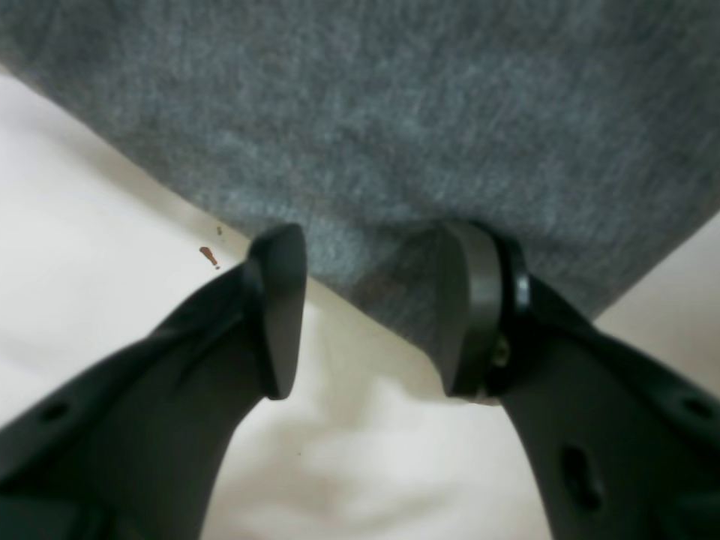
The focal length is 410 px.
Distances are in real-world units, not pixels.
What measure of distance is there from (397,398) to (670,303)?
0.101 meters

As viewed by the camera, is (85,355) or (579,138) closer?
(579,138)

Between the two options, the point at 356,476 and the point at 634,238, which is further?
the point at 356,476

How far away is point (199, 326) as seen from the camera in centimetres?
7.9

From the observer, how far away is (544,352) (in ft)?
0.250

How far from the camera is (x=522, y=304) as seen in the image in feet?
0.264

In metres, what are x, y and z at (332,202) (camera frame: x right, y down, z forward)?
(-0.009, -0.022, 0.131)

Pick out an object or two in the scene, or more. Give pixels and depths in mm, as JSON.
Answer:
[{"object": "small brown fleck", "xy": [209, 256], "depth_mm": 163}]

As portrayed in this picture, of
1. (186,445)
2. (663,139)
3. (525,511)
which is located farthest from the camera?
(525,511)

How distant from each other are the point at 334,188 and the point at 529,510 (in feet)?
0.469

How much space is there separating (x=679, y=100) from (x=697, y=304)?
0.068 metres

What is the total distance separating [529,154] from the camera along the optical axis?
114mm

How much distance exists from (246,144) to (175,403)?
0.086 m

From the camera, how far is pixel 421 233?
0.417 feet

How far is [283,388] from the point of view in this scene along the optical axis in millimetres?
98

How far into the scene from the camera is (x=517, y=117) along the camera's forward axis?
0.112 metres

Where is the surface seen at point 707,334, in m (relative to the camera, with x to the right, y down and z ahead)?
(0.117, 0.022, 0.130)

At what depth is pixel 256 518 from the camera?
0.187 metres
